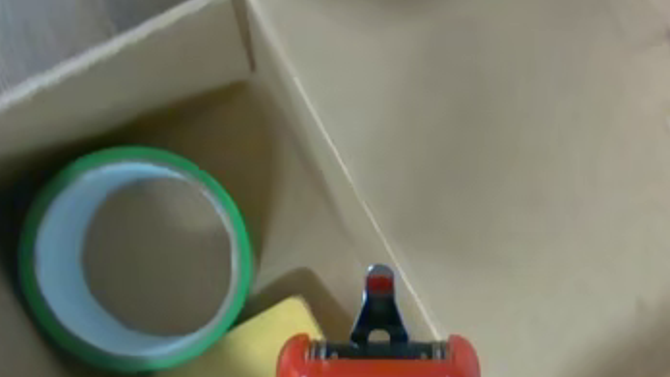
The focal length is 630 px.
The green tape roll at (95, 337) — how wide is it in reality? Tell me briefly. Edge to edge, the green tape roll at (95, 337) spans 3.5 in.
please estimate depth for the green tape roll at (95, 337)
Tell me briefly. In this image, the depth of the green tape roll at (95, 337) is roughly 10.2 in.
